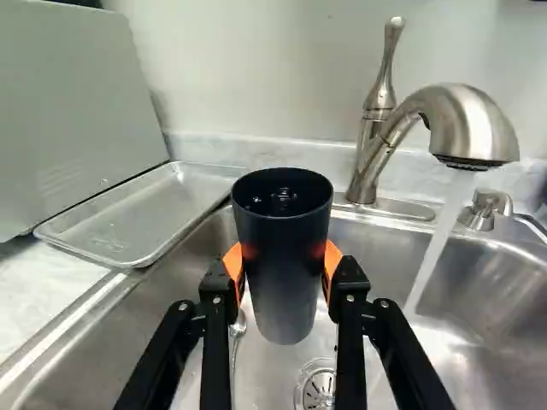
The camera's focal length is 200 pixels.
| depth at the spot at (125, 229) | 13.5 inches |
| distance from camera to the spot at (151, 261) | 10.4 inches |
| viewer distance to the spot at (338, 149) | 17.2 inches |
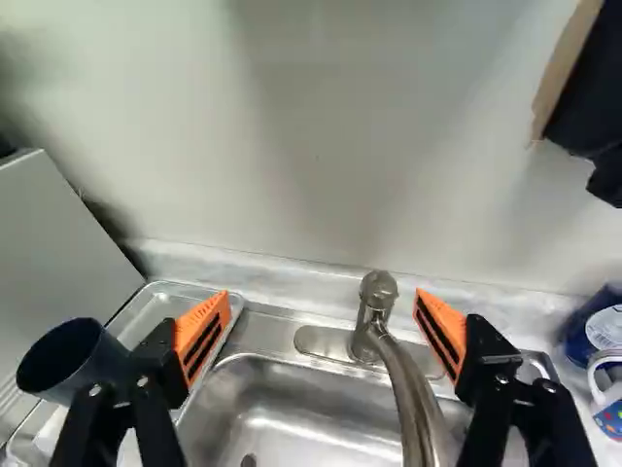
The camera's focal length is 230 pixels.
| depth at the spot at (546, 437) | 3.4 inches |
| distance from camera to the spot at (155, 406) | 3.7 inches |
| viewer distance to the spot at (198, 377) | 14.5 inches |
